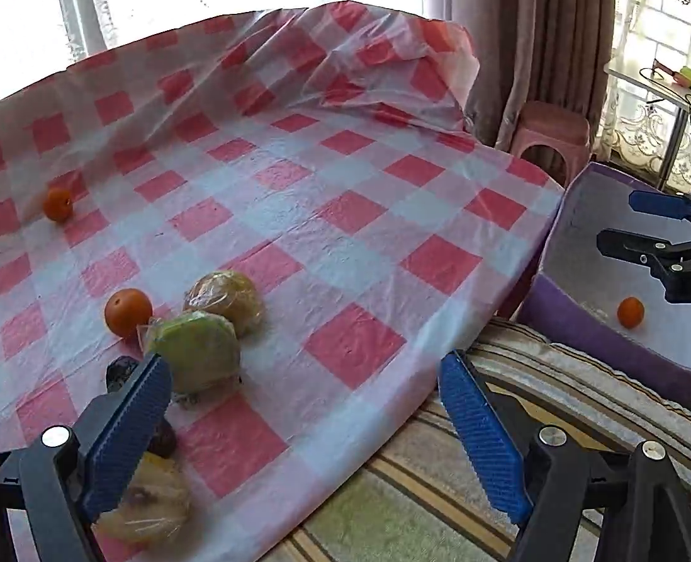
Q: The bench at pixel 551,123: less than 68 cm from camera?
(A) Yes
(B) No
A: (B)
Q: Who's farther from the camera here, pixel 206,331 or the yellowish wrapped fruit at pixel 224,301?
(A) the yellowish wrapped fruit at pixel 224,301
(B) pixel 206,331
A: (A)
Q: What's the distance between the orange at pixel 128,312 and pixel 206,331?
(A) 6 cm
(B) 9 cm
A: (B)
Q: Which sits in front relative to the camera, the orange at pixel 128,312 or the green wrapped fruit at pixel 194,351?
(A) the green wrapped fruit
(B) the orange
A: (A)
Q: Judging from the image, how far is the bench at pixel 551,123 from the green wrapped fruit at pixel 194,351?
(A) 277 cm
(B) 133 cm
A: (B)
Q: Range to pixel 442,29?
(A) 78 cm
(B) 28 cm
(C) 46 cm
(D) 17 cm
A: (C)
